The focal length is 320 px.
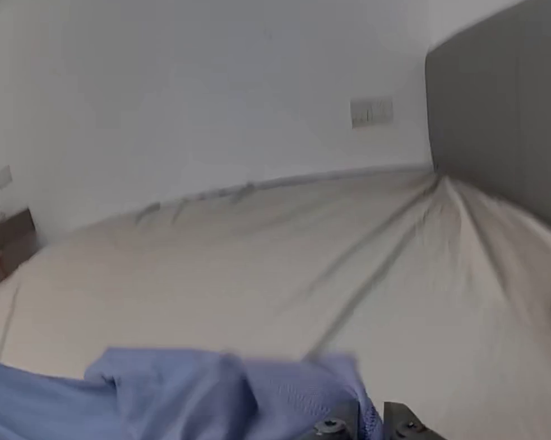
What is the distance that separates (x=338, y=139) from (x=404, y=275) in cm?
96.9

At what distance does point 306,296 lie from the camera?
45.9 cm

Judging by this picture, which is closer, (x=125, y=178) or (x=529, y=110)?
(x=529, y=110)

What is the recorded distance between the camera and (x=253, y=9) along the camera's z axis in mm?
1198

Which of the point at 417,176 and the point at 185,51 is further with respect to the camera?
the point at 185,51

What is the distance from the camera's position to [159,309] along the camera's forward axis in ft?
1.76

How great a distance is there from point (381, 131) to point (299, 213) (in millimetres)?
651

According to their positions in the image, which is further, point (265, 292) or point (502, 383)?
point (265, 292)

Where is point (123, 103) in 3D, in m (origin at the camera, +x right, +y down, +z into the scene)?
(-0.748, -0.561, 1.400)

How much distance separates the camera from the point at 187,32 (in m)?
1.26

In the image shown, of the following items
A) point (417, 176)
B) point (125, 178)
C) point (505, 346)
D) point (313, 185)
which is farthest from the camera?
point (125, 178)

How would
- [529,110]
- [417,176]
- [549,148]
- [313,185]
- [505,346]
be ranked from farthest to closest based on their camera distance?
[313,185] > [417,176] > [529,110] > [549,148] > [505,346]

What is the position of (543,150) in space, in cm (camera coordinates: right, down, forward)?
(48.6, -15.8, 44.5)

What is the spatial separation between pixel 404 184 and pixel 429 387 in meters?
0.82

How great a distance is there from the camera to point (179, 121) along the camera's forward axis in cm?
139.5

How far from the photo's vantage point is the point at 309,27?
1188 millimetres

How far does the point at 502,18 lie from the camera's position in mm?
497

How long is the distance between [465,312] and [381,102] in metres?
1.11

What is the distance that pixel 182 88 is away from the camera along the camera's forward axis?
4.409 feet

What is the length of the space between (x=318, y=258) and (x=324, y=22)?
3.536 ft

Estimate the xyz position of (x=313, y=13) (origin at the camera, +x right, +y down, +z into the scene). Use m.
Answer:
(0.094, -0.863, 1.166)

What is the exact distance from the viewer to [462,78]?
778mm

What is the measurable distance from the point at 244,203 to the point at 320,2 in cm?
88.2
